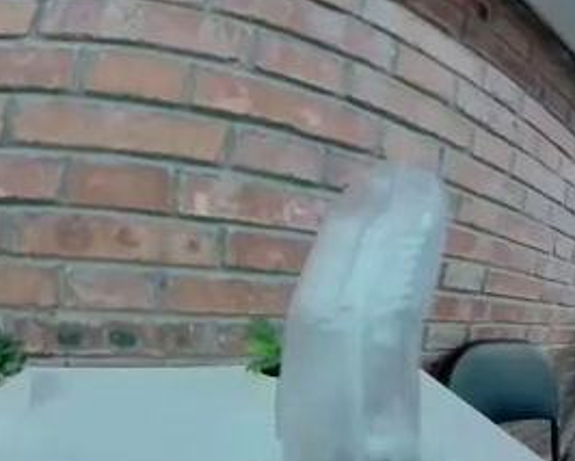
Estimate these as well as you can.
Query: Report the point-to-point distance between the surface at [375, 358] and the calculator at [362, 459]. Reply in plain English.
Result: Roughly 2.1 cm in a straight line.
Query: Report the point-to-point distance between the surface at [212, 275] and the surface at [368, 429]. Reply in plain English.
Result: Roughly 34.8 cm in a straight line.
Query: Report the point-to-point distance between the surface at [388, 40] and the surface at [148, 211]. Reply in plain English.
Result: Roughly 37.3 cm in a straight line.
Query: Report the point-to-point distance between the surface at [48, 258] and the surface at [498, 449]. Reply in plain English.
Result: Roughly 54.2 cm in a straight line.
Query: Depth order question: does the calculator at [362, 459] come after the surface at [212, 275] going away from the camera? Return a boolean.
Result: false
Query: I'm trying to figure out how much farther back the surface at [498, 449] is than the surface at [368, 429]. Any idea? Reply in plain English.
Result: Estimated 20.6 cm.
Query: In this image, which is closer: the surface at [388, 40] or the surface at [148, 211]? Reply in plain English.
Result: The surface at [148, 211], by the look of it.
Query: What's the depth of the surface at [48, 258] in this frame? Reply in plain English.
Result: I'd estimate 32.4 cm.
